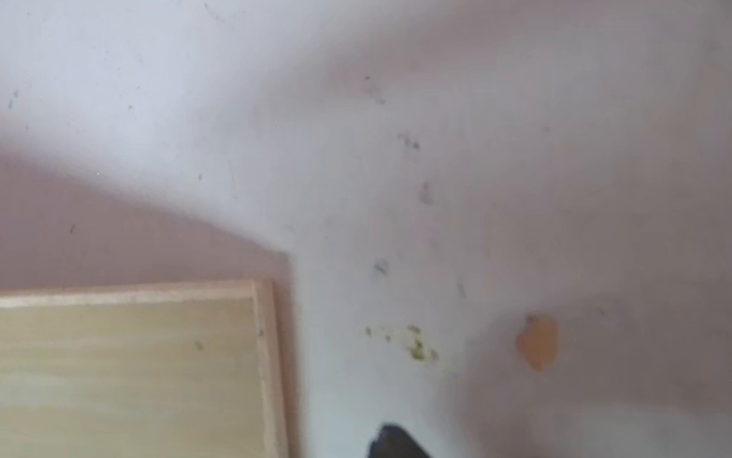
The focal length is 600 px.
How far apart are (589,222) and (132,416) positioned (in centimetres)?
11.0

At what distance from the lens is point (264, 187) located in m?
0.14

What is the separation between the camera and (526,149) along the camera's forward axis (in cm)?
11.5

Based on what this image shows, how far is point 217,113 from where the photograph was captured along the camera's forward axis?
0.488 ft

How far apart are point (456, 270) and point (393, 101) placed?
3.2 centimetres

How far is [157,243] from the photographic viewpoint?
0.16m

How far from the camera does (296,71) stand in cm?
13.7

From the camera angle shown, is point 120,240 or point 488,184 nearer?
point 488,184

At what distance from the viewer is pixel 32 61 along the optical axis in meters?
0.20

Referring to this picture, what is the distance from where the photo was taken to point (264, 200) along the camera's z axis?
0.468ft

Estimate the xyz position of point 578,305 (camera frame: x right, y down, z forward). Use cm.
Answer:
(3.0, 1.0, 11.3)

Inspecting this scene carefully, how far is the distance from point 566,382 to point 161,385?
0.285 ft

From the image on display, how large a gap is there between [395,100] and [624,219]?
4.1 centimetres

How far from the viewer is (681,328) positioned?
107mm

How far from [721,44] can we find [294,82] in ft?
0.23

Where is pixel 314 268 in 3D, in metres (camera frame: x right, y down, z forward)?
(-0.012, 0.008, 0.137)

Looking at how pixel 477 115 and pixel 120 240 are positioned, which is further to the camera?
pixel 120 240

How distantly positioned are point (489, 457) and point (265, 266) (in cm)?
5.3

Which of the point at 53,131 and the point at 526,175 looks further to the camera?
the point at 53,131

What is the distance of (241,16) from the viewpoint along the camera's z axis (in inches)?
5.67

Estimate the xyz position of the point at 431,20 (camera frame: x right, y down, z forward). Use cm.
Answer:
(1.2, -3.7, 12.1)

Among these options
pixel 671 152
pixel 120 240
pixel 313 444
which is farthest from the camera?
pixel 120 240

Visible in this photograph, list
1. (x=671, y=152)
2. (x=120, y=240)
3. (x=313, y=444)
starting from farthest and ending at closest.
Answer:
(x=120, y=240) → (x=313, y=444) → (x=671, y=152)
